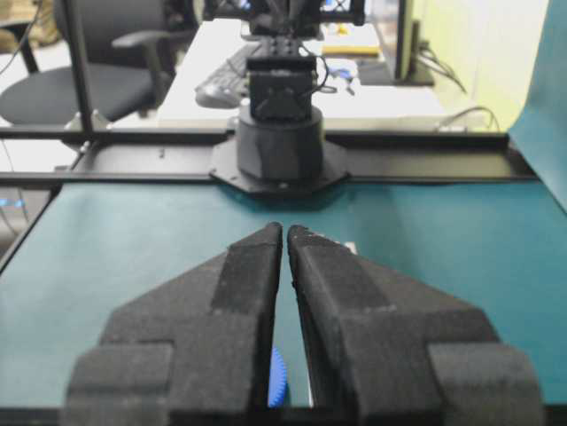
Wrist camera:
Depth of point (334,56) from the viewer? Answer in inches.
68 inches
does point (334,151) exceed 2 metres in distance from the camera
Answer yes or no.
no
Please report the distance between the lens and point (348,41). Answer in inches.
70 inches
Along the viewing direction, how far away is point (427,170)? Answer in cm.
99 centimetres
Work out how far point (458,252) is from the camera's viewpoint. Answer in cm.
77 centimetres
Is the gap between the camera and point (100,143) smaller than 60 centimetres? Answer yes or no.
no
